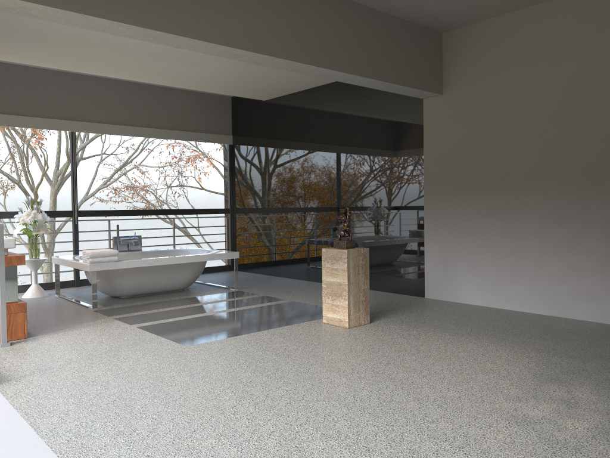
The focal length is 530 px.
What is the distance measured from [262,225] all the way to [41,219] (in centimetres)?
326

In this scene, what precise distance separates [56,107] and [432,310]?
5.63m

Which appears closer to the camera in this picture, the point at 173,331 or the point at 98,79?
the point at 173,331

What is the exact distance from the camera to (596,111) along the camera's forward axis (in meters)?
4.73

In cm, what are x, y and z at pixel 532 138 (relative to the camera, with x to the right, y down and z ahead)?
(223, -83, 517)

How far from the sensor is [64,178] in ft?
62.7

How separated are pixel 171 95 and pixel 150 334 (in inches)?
193

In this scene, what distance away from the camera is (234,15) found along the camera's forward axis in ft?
13.4

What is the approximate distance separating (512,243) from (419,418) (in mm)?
3189

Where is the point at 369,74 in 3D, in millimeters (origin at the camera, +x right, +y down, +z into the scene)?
(619, -1443, 5104)

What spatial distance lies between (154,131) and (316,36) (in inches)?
169

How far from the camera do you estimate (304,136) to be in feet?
25.3

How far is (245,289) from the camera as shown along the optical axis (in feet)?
23.1

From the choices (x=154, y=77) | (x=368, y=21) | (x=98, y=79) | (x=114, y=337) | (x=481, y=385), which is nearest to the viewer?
(x=481, y=385)

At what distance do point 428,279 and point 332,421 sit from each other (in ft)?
12.3

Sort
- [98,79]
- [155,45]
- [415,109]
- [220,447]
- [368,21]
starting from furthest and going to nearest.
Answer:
[98,79] > [415,109] > [155,45] > [368,21] > [220,447]

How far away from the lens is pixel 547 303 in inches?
201

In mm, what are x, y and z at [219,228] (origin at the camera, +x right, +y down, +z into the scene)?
(-1788, 104, 11051)

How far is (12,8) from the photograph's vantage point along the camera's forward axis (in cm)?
322

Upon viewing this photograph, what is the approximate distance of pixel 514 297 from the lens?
536 cm

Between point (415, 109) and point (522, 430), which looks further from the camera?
point (415, 109)

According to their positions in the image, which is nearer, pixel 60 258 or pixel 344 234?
pixel 344 234

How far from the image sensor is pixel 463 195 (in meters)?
5.77
